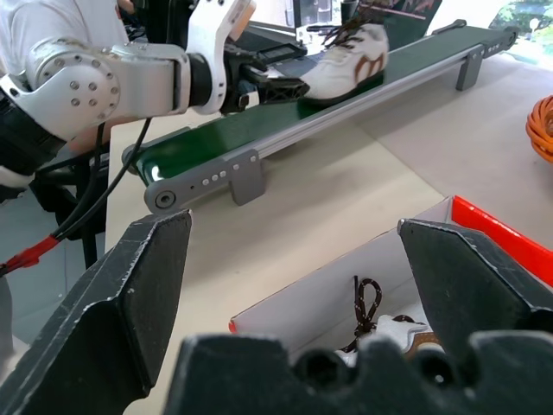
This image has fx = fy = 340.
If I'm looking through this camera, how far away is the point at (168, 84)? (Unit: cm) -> 27.4 cm
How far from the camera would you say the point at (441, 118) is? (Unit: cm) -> 49.9 cm
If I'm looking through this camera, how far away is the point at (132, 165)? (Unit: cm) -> 38.0 cm
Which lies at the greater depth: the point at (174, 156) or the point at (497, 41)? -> The point at (497, 41)
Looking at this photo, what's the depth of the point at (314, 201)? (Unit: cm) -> 39.7 cm
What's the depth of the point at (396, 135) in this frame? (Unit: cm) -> 48.0 cm
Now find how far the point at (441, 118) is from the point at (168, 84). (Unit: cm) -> 40.1 cm
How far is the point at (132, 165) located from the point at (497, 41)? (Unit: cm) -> 58.1 cm
